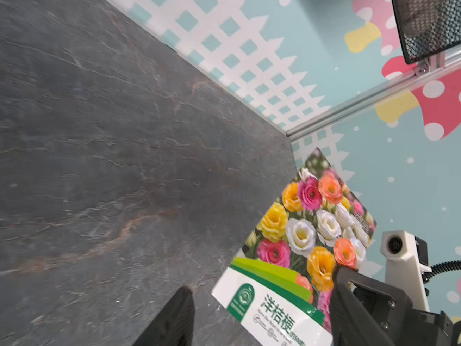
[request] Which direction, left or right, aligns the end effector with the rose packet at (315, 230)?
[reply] right
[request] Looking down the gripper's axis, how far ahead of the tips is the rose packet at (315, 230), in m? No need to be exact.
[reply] 0.13 m
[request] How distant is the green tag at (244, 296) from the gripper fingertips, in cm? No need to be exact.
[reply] 12 cm
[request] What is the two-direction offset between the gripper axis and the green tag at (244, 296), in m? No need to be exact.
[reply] left 0.01 m / down 0.09 m
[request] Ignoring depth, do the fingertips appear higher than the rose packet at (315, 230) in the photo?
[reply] no
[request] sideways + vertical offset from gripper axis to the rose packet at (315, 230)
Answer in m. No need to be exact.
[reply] right 0.06 m / down 0.08 m
